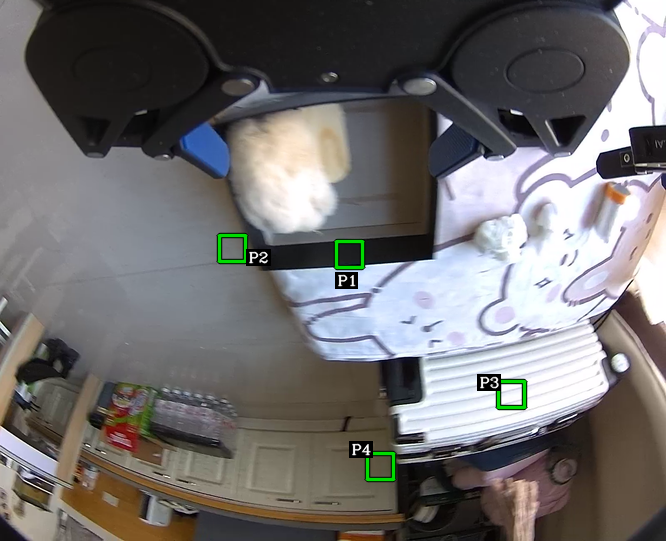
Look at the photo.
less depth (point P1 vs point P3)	point P1
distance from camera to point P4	42.4 inches
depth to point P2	25.7 inches
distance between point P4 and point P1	46.5 inches
